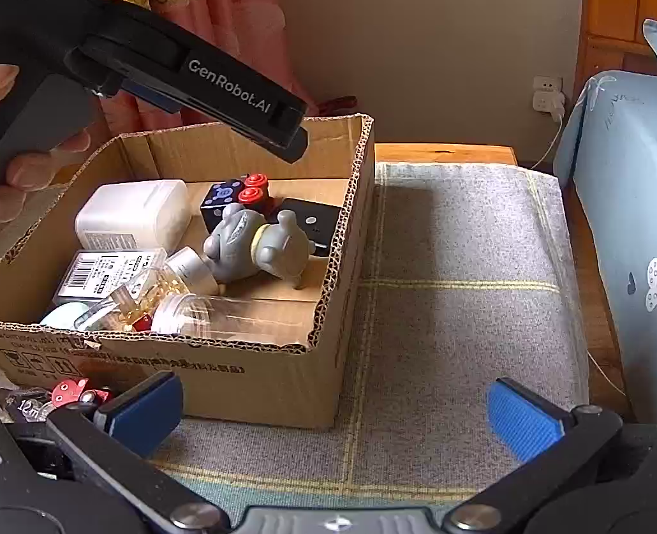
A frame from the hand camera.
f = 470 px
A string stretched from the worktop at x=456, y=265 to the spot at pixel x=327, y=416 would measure 16.0 cm.
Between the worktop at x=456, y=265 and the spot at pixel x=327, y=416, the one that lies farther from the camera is the worktop at x=456, y=265.
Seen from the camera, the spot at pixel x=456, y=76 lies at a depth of 118.4 cm.
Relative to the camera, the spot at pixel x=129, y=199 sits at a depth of 36.0 cm.
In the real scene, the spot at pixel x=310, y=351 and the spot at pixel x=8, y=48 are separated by 17.5 cm, point to point.
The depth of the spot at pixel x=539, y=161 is 128.4 cm.
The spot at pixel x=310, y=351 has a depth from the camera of 20.8 cm.
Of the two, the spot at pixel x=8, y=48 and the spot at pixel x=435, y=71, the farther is the spot at pixel x=435, y=71.
